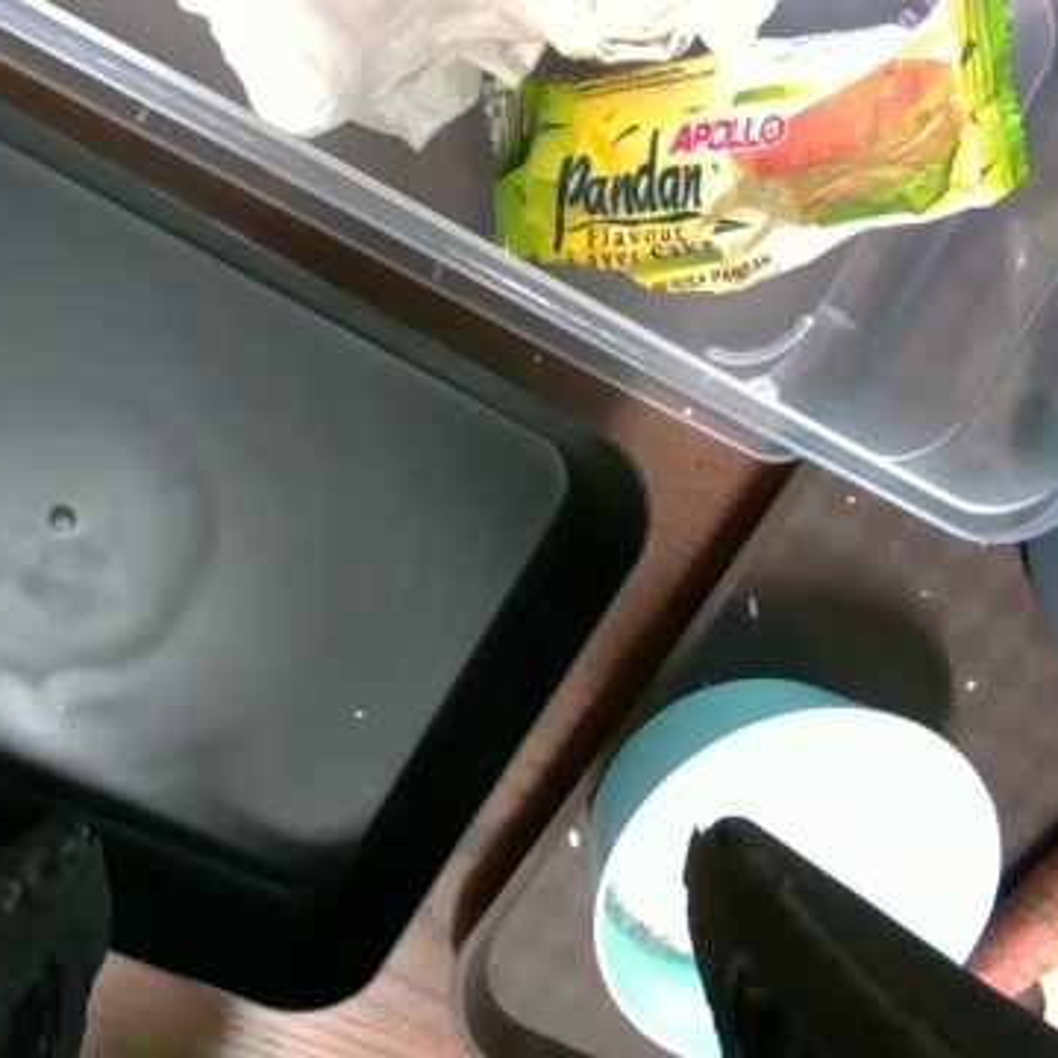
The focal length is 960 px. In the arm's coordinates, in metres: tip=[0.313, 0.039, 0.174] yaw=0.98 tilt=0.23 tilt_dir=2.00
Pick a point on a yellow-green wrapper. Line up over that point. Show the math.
Yellow-green wrapper: at (768, 148)
Going straight down, the gripper lands at: (310, 484)
Offset right in the picture ≈ 0.118 m
Offset up in the picture ≈ 0.091 m
Picture right, in the arm's axes = (cos(yaw), sin(yaw)) = (cos(0.98), sin(0.98)) = (0.557, 0.830)
Picture up, in the arm's axes = (-sin(yaw), cos(yaw)) = (-0.830, 0.557)
Move = offset right × picture right + offset up × picture up = 0.118 × (0.557, 0.830) + 0.091 × (-0.830, 0.557) = (-0.010, 0.149) m
Goal = tip + move = (0.313, 0.039) + (-0.010, 0.149) = (0.303, 0.188) m
Distance to move = √((-0.010)² + 0.149²) = 0.149 m
Lined up before moving (within 0.02 m)? 0.149 ≥ 0.02, so no
